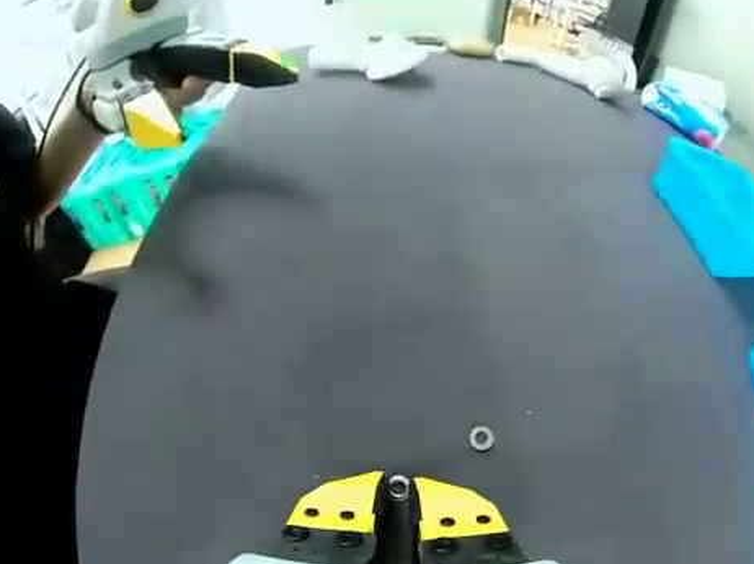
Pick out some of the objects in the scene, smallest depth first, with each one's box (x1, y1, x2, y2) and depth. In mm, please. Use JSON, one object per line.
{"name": "white cloth", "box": [307, 34, 429, 82], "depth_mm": 281}
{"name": "white cloth", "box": [495, 46, 630, 99], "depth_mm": 322}

